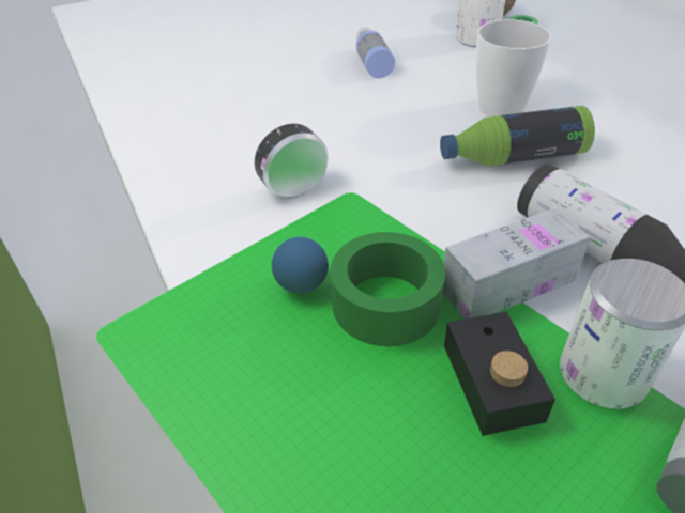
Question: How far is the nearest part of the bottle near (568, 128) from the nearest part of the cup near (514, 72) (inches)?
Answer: 2.2

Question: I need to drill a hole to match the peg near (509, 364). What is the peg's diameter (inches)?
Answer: 1.1

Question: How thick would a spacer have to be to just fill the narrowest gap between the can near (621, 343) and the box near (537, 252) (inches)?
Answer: 2.5

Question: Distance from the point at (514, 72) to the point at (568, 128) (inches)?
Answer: 4.4

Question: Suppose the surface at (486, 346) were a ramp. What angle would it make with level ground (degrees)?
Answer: 0

